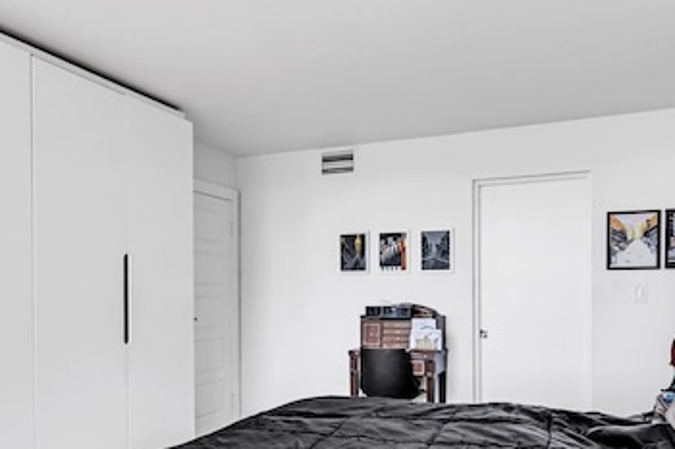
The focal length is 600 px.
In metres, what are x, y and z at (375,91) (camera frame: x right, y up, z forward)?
(0.23, 0.81, 3.80)

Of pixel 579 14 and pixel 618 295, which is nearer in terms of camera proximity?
pixel 579 14

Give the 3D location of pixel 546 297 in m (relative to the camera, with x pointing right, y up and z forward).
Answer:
(1.56, -0.56, 4.48)

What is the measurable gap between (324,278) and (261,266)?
2.10 ft

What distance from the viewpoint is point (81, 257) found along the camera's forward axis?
3.14m

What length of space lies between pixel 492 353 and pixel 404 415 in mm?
2548

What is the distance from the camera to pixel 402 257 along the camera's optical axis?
4.87 metres

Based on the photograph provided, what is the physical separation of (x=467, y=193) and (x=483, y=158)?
285mm

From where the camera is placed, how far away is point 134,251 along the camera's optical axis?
3.50 metres

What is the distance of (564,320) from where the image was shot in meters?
4.41

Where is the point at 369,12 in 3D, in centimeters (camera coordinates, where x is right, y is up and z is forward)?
(13, 92, 272)

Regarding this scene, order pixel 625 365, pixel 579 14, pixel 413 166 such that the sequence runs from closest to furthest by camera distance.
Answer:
pixel 579 14 < pixel 625 365 < pixel 413 166

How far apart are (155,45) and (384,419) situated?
7.02ft

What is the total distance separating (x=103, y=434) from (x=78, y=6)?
2.17 m

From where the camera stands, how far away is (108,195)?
336 centimetres

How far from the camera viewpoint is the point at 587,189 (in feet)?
14.6

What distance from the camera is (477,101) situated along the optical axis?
402cm

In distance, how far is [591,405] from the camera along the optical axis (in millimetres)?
4221

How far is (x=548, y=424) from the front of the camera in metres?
2.04

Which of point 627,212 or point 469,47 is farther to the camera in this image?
point 627,212

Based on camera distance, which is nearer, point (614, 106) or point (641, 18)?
point (641, 18)

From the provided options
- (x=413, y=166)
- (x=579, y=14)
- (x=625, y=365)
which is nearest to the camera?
(x=579, y=14)

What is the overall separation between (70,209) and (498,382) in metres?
3.28
